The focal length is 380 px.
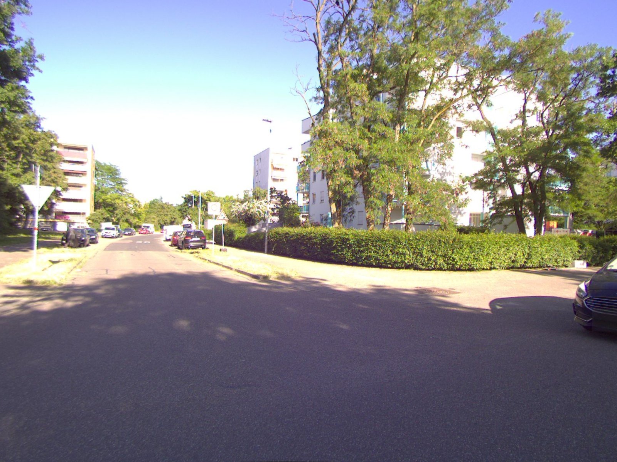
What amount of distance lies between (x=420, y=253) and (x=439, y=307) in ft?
24.2

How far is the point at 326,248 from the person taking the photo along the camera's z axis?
18.6 metres

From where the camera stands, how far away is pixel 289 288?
10.7 m

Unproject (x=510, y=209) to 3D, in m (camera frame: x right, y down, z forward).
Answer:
(13.58, -1.39, 26.33)

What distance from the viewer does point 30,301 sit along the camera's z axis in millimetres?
7729

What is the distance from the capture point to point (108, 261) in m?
16.1

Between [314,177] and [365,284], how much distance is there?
38686 mm

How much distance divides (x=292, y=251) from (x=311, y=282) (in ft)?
32.1

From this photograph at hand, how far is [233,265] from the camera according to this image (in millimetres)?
16056

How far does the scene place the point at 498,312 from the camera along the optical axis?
815cm

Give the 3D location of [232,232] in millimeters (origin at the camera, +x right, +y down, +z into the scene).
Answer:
(-6679, 159, 32947)

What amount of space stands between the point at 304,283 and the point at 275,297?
2918 mm

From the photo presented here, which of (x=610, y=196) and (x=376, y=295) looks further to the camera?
(x=610, y=196)

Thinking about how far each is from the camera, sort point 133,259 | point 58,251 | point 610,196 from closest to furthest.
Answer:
point 133,259, point 58,251, point 610,196

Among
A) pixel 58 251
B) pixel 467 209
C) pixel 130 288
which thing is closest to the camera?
pixel 130 288

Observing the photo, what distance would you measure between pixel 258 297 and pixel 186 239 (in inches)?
856

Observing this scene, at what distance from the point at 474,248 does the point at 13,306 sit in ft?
49.9

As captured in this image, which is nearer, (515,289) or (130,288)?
(130,288)

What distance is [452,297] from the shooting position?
9.99 metres

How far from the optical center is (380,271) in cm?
1480

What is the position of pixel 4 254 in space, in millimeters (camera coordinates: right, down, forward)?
(-13460, 1012, 16107)

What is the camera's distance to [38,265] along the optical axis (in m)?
12.6

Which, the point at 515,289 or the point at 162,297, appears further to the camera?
the point at 515,289
